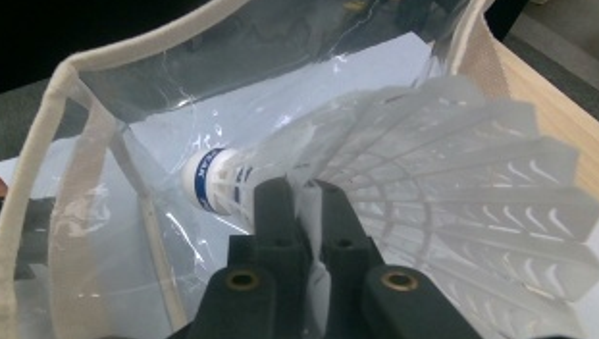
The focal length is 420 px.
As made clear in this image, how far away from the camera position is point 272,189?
0.119 metres

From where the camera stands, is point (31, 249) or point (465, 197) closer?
point (465, 197)

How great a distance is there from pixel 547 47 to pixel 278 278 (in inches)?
73.49

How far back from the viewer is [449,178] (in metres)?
0.167

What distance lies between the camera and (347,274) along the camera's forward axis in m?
0.079

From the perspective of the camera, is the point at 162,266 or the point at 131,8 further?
the point at 131,8

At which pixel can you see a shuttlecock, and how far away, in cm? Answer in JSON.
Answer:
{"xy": [445, 178], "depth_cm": 16.7}

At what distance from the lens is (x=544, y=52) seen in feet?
5.324

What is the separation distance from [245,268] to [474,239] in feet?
0.376

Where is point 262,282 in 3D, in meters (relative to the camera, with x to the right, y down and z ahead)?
(-0.006, 0.019, 0.071)

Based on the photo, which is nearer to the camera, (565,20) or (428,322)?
(428,322)

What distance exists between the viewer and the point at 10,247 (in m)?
0.143

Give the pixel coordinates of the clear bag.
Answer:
(89, 178)

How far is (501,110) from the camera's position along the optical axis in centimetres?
16.4

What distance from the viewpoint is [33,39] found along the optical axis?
47.13 inches

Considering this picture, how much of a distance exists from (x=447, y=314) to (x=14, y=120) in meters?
1.531

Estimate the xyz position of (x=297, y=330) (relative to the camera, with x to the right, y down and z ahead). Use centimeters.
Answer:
(0.0, 3.2, 8.2)

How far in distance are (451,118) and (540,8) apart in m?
1.948

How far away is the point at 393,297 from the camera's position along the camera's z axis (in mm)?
68
